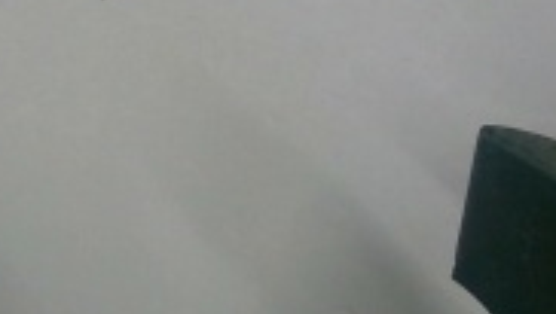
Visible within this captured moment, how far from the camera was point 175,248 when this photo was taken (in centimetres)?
14.7

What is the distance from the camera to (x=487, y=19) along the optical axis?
0.516 ft

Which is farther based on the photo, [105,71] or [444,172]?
[105,71]

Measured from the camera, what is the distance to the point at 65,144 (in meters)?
0.163

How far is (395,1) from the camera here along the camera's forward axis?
16.3 centimetres

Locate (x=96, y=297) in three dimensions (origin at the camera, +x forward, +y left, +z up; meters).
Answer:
(0.145, 0.041, -0.032)

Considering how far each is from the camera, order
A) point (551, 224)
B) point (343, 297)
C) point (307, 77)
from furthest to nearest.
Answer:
point (307, 77), point (343, 297), point (551, 224)

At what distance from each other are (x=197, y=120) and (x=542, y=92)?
74 millimetres

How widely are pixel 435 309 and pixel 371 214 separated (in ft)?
0.074

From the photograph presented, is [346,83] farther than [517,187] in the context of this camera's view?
Yes

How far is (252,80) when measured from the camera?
16.2cm

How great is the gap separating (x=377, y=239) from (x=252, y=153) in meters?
0.034

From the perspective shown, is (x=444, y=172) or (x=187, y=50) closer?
(x=444, y=172)

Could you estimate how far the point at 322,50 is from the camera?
6.36 inches

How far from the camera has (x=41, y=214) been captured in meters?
0.156

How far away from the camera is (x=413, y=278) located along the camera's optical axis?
0.447 feet

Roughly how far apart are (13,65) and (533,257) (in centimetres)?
14.1

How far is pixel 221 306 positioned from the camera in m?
0.140

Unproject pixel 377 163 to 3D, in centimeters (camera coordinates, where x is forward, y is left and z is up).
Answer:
(14.8, -2.0, -0.1)

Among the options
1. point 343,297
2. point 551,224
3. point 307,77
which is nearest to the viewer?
point 551,224

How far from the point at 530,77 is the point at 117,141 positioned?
0.093 metres

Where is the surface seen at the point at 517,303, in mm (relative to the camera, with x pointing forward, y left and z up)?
(95, -32, -20)

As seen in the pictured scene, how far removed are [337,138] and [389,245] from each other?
1.05 inches
